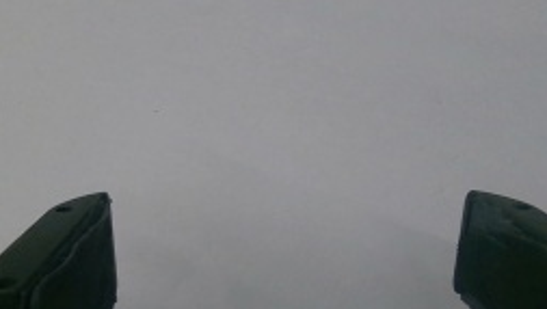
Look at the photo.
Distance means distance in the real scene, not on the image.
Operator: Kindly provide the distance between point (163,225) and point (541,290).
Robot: 0.101m
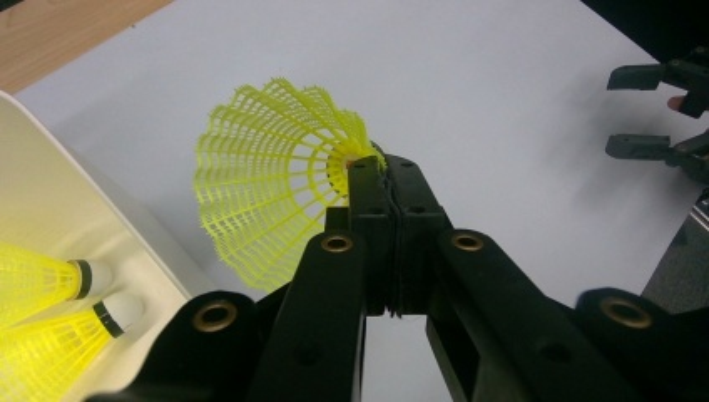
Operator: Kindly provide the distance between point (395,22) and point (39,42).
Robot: 0.338m
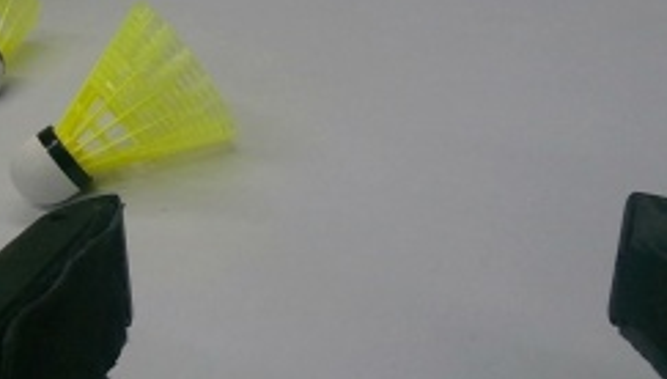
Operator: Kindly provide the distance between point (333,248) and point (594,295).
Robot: 0.080m
